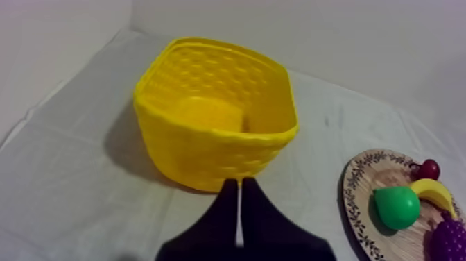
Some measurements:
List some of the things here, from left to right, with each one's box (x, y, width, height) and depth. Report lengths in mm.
1. yellow plastic basket: [134, 38, 163, 154]; 461 mm
2. round patterned plate: [342, 149, 100, 112]; 440 mm
3. green toy fruit: [374, 187, 47, 43]; 318 mm
4. yellow toy banana: [410, 178, 47, 41]; 390 mm
5. red toy cherry: [412, 159, 28, 21]; 418 mm

